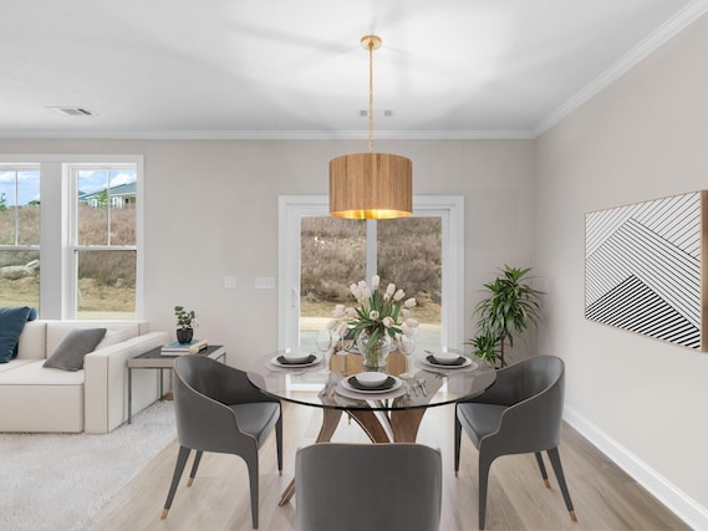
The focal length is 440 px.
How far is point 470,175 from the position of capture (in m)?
4.15

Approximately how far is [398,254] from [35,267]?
3.54 metres

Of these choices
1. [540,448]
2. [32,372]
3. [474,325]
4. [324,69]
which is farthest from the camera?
[474,325]

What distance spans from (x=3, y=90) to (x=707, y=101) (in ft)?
14.4

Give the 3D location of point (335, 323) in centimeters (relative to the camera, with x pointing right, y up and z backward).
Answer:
(-9, -29, -221)

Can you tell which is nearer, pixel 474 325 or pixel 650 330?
pixel 650 330

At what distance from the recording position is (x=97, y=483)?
262 cm

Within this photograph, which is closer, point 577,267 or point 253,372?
point 253,372

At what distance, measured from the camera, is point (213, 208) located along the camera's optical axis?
14.0 feet

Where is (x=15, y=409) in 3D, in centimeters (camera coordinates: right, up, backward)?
(-243, -104, -327)

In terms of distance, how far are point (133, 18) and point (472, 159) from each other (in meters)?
2.92

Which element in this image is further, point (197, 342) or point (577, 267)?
point (197, 342)

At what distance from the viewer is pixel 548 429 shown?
2.11m

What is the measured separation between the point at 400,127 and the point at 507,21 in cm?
180

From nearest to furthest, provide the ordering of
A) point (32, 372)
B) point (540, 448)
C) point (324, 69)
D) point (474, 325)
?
point (540, 448)
point (324, 69)
point (32, 372)
point (474, 325)

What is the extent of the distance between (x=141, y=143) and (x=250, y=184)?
1.11m

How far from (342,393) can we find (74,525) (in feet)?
5.12

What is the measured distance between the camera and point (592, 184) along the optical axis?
3.06 meters

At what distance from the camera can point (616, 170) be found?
2771mm

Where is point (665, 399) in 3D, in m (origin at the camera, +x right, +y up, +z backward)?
(1.68, -0.73, -2.33)

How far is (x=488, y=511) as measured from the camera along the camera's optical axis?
227cm

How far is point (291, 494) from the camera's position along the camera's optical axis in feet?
7.80

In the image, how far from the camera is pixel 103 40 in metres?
2.52
